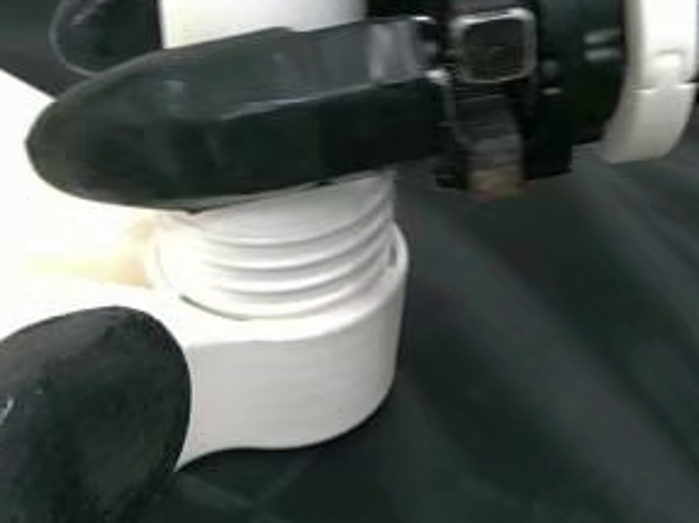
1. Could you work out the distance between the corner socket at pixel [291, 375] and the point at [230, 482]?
~0.027 meters.
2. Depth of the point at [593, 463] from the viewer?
~0.210 meters.
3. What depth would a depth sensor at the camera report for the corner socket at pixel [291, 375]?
~0.198 meters.
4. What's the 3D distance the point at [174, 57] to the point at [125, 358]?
~0.084 meters.
